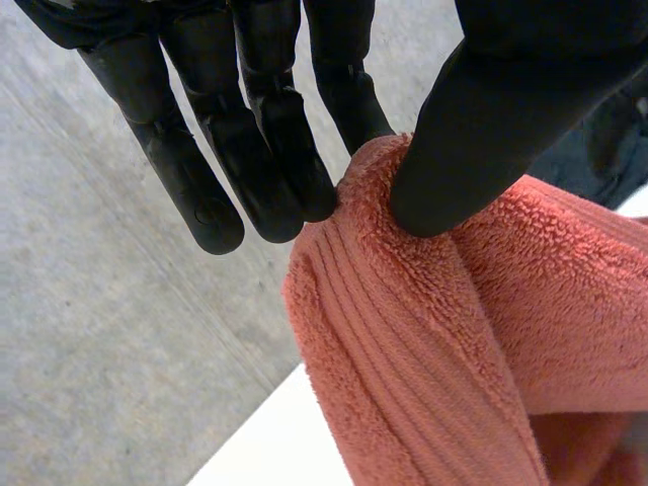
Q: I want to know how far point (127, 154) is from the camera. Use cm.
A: 62.0 centimetres
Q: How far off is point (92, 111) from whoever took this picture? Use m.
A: 0.605 metres
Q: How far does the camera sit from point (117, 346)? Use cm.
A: 58.0 centimetres
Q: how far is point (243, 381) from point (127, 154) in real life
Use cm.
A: 41.0 centimetres
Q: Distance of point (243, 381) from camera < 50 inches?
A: yes
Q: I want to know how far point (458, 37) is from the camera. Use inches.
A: 40.8 inches
